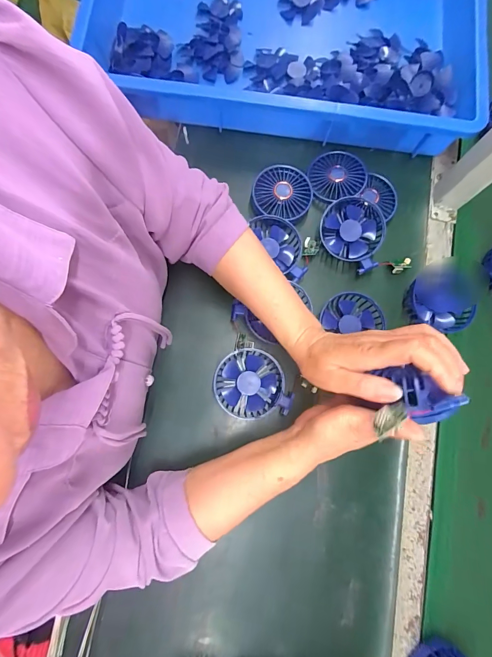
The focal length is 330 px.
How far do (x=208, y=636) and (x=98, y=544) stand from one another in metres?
0.249

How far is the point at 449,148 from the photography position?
0.501 m

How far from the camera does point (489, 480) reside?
0.770 meters

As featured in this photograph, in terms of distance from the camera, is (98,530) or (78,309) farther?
(98,530)

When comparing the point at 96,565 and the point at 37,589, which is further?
the point at 96,565

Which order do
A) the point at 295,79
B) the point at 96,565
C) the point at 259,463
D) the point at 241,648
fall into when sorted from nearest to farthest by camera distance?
the point at 96,565
the point at 259,463
the point at 241,648
the point at 295,79

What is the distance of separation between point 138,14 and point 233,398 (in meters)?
0.593

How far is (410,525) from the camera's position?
1.379 ft

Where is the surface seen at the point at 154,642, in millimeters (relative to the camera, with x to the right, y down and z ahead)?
(-110, 378, 400)

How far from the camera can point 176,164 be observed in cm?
32.1

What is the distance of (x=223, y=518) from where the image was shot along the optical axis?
0.331 metres

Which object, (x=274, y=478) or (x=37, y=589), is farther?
(x=274, y=478)

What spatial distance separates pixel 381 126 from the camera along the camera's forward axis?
451 mm

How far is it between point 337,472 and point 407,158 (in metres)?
0.482

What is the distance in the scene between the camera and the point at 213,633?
0.406 m

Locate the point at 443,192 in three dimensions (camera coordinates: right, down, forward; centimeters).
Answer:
(28.6, -19.6, 47.9)

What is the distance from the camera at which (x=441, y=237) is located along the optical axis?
492 millimetres

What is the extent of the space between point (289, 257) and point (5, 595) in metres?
0.426

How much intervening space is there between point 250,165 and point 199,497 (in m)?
0.481

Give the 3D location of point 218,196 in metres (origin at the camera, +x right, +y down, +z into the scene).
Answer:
(-0.031, -0.146, 0.367)

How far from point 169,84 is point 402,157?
361 mm

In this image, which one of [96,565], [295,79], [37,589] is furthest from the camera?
[295,79]

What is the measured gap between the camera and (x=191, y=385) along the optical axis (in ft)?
1.500
